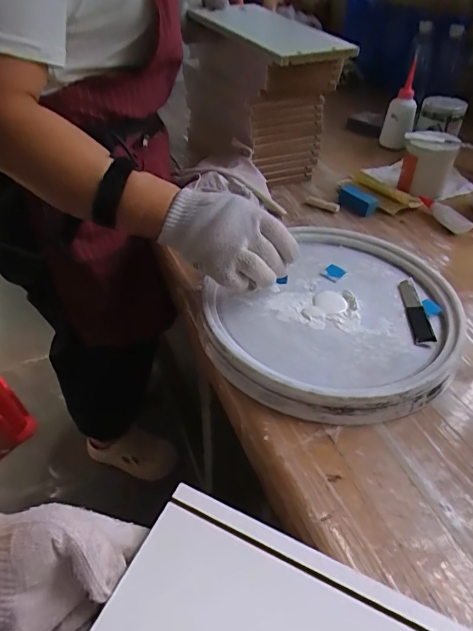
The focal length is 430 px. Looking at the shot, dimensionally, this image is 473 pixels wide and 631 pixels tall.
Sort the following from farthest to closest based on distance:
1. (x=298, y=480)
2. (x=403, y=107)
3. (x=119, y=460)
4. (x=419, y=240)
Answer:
(x=119, y=460), (x=403, y=107), (x=419, y=240), (x=298, y=480)

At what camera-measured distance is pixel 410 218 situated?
70.6 centimetres

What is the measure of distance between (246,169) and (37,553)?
612 millimetres

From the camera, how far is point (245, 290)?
1.529 feet

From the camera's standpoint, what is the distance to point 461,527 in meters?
0.345

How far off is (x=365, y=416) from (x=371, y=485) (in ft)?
0.205

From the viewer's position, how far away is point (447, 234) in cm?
68.0

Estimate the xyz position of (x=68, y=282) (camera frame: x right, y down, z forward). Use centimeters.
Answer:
(-28.5, -5.6, 73.3)

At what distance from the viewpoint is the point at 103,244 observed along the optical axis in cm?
62.4

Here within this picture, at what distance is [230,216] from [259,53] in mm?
705

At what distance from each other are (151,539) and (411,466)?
229 mm

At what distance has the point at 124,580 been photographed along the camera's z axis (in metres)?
0.287

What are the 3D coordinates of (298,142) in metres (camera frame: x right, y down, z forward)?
(0.109, -0.303, 0.756)

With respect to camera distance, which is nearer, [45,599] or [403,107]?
[45,599]

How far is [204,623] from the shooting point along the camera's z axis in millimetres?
274

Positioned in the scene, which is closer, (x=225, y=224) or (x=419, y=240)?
(x=225, y=224)

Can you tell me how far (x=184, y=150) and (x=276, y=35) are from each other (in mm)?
321

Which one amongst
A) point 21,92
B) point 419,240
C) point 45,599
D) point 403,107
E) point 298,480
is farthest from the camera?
point 403,107

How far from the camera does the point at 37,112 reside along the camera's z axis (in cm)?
41.5

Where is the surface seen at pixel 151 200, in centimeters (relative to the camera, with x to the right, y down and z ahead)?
(-9.4, -12.7, 47.5)

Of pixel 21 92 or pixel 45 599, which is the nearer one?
pixel 45 599

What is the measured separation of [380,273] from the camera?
1.840ft

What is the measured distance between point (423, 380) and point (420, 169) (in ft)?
1.491
